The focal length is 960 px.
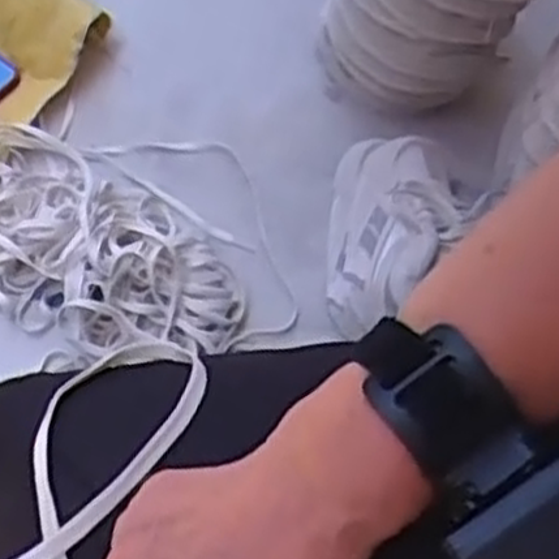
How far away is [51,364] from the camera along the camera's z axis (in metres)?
0.810

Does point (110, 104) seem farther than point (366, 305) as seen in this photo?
Yes

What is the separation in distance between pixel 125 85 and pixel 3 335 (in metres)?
0.325

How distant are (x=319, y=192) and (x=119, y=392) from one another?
501 mm

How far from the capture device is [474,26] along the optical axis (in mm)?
798

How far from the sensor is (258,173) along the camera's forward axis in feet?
3.030

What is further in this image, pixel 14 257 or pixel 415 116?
pixel 415 116

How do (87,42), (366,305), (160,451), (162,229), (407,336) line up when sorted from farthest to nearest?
(87,42)
(162,229)
(366,305)
(160,451)
(407,336)

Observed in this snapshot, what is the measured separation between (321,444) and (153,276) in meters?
0.487

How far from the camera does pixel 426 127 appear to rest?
95.0 cm

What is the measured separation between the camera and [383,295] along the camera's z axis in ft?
2.487

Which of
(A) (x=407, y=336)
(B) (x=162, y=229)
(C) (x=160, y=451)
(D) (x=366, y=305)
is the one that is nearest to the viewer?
(A) (x=407, y=336)

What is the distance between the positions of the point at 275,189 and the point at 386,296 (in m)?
0.206

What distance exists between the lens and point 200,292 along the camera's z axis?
2.655 feet

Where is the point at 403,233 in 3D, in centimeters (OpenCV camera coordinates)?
(9.6, -3.7, 76.3)

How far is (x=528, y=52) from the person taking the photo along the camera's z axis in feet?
3.365

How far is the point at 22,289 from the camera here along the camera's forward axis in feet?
2.727

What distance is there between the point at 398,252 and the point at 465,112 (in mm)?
262

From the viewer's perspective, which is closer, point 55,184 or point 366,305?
point 366,305

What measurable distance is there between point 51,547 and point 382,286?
41.6 centimetres

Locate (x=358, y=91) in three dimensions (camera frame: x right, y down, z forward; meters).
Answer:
(0.079, -0.186, 0.946)

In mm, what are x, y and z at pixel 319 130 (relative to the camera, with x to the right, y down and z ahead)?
(42, -154, 993)

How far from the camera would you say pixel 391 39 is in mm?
846
